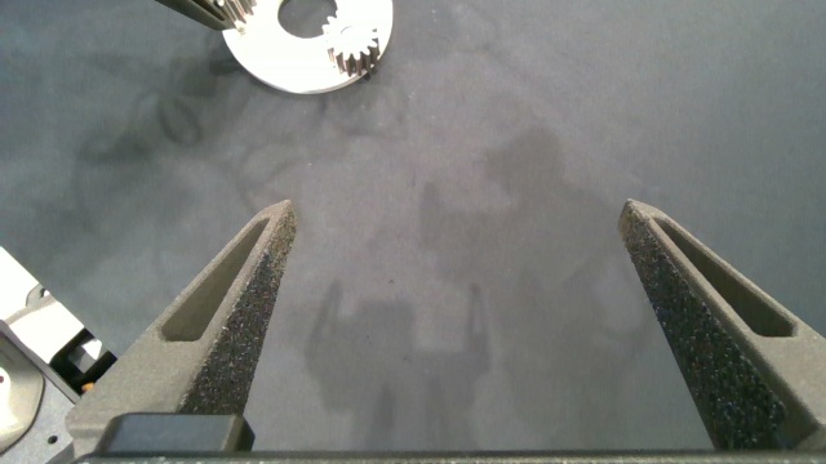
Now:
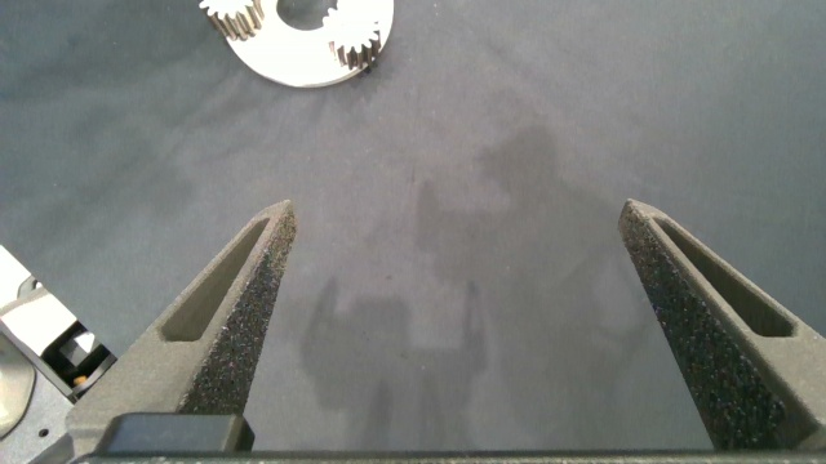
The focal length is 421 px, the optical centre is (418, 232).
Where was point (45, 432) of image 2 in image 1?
[55, 439]
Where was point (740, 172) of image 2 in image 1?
[739, 171]
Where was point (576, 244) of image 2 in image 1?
[577, 245]
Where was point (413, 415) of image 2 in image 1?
[417, 418]
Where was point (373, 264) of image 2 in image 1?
[375, 268]
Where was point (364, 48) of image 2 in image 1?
[363, 55]
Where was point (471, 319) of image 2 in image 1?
[473, 321]
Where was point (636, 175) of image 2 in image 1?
[636, 176]
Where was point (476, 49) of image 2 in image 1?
[475, 53]
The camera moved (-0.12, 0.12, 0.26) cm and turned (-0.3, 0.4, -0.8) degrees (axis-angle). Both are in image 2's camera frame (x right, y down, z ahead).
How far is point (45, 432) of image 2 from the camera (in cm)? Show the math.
Match in image 1: (55, 439)
Lens distortion: small
Without the rotation = (55, 439) rotated by (0.3, -0.4, 0.8) degrees = (48, 432)
Shift in x = 48 - 45 = 3 px, too small to triangulate
Estimated depth ≈ 32.6 cm
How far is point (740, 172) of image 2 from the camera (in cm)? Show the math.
Match in image 1: (739, 171)
Lens distortion: small
Without the rotation = (739, 171) rotated by (0.3, -0.4, 0.8) degrees = (735, 174)
Shift in x = 735 - 740 = -5 px, too small to triangulate
Estimated depth ≈ 35.0 cm
